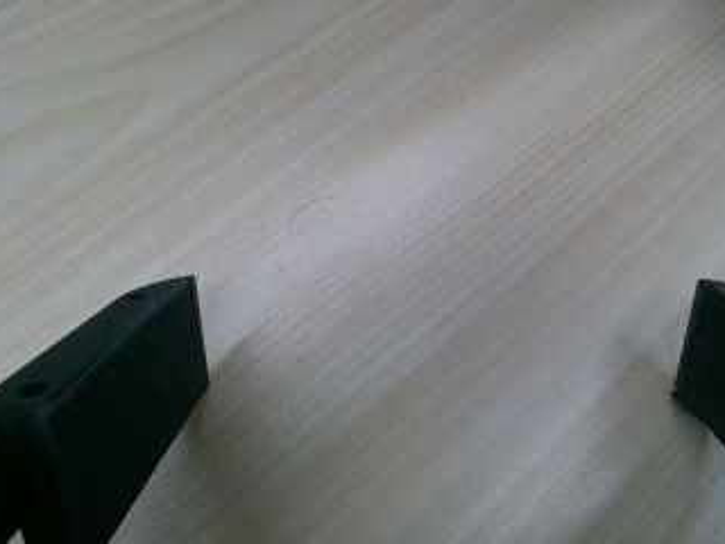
Let me know the depth of the surface at (630, 128). [centimetres]
I'd say 12 cm.
Let me know the depth of the surface at (71, 345). [centimetres]
I'd say 7 cm.
Let me know the depth of the surface at (116, 173). [centimetres]
I'd say 13 cm.
Let me know the depth of the surface at (134, 309). [centimetres]
I'd say 8 cm.
Let me know the depth of the surface at (617, 73). [centimetres]
I'd say 13 cm.
Let me know the depth of the surface at (610, 125). [centimetres]
I'd say 12 cm.
Range to the surface at (118, 468) (centimetres)?
The depth is 7 cm.
Say how far the surface at (630, 128) is from the surface at (617, 73). [centimetres]
Close to 2 cm.
